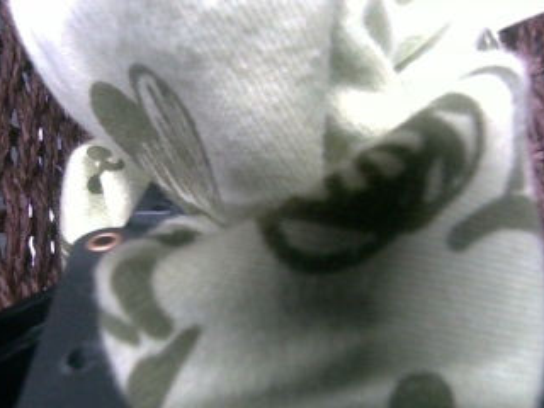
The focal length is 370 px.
[request] What's the distance from my viewpoint to the point at (226, 300)?
A: 16mm
B: 58mm
C: 8mm
D: 30mm
[reply] B
[request] what depth is the point at (119, 342) at
A: 91mm
B: 55mm
C: 149mm
[reply] B
[request] What's the camera's distance to the point at (376, 289)?
A: 41mm
B: 58mm
C: 29mm
[reply] B
[request] Need depth of the point at (206, 206) from the camera.
A: 38mm
B: 162mm
C: 79mm
D: 334mm
[reply] C
[request] Say the depth of the point at (7, 356).
A: 106mm
B: 191mm
C: 59mm
[reply] C
[request] The point at (7, 356) from the point at (206, 206), distance?
A: 15mm
B: 26mm
C: 43mm
[reply] C
[request] What's the z-distance of the point at (90, 303) from the camera?
A: 63mm
B: 33mm
[reply] A
[request] How far back from the lens is the point at (237, 283)?
A: 128mm
B: 59mm
C: 27mm
D: 279mm
[reply] B
